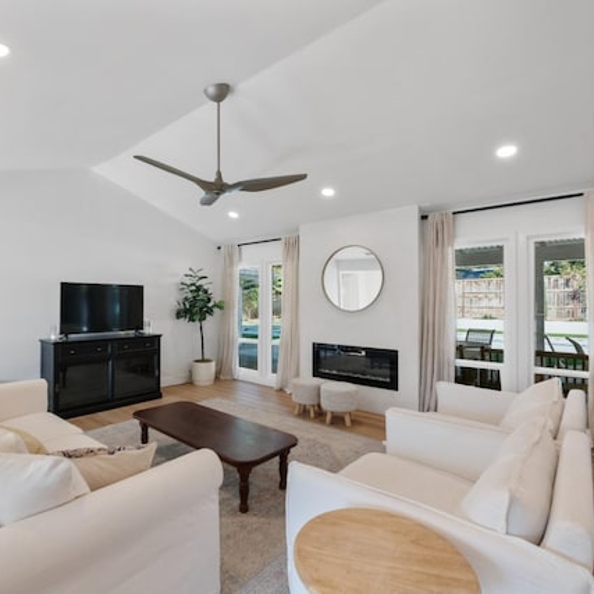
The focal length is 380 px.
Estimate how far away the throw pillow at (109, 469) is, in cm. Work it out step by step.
Edge pixels: (74, 465), (156, 444)
Physical size ≈ 35.3 cm
Size in pixels = √((156 - 74)² + (465 - 444)²) = 85 px
Distance = focal length × physical size / size in pixels = 380 × 35.3 / 85 = 157.8 cm
